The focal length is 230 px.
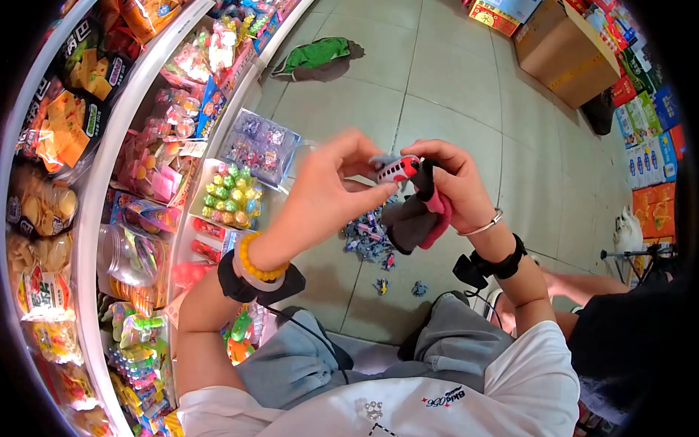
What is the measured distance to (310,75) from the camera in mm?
669

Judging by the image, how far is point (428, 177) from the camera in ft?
0.617

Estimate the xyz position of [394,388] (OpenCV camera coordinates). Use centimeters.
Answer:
(6.2, 23.0, 24.1)

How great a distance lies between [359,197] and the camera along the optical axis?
0.190m

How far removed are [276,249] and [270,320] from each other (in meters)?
0.487

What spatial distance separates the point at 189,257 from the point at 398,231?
514 millimetres

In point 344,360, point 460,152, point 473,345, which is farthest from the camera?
point 344,360

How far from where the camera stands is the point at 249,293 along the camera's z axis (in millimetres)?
211

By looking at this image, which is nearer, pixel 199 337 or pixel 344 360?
pixel 199 337

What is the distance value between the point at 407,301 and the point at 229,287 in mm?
526

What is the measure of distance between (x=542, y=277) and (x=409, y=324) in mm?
443

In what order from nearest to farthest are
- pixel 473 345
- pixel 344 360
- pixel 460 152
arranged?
1. pixel 460 152
2. pixel 473 345
3. pixel 344 360

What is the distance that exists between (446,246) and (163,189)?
0.760m

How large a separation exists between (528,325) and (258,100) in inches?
35.85

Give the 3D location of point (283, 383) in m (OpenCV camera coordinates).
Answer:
(-0.080, 0.204, 0.218)

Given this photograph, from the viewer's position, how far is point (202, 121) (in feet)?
1.327

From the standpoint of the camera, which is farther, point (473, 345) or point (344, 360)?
point (344, 360)

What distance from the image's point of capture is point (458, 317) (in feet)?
1.315

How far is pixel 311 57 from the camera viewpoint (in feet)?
2.191

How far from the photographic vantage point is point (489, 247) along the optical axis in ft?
0.778

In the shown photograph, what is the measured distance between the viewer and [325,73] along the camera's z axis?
67.0cm

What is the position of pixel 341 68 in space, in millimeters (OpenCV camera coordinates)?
(-24, -524, 674)
